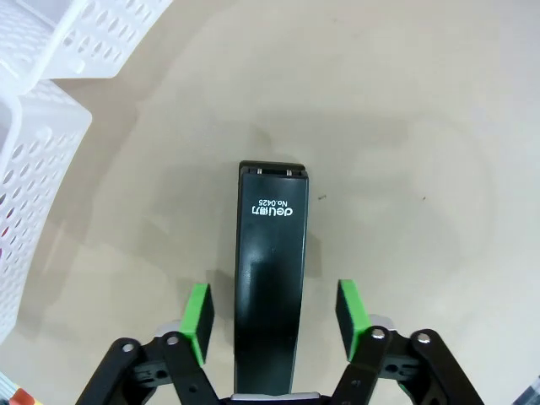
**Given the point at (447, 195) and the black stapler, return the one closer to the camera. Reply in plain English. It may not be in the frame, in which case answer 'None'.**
That's the black stapler.

